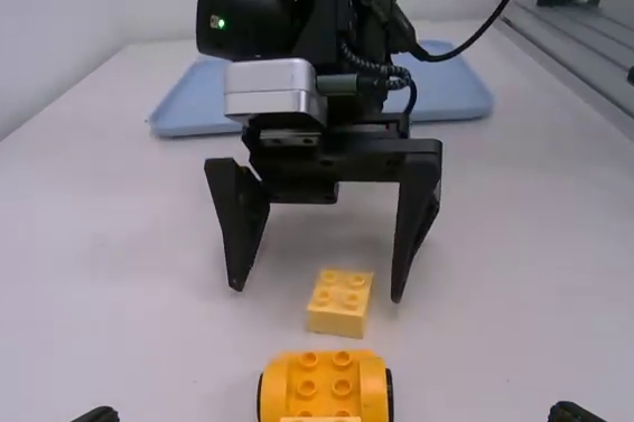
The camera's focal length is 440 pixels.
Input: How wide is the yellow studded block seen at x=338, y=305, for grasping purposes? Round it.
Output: 3 centimeters
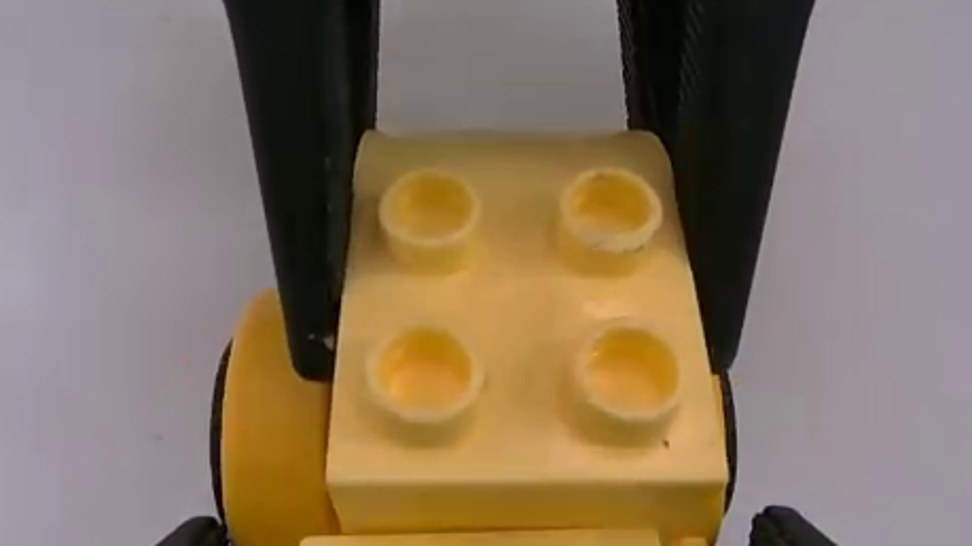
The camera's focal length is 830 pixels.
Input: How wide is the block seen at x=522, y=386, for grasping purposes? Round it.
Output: 3 centimeters
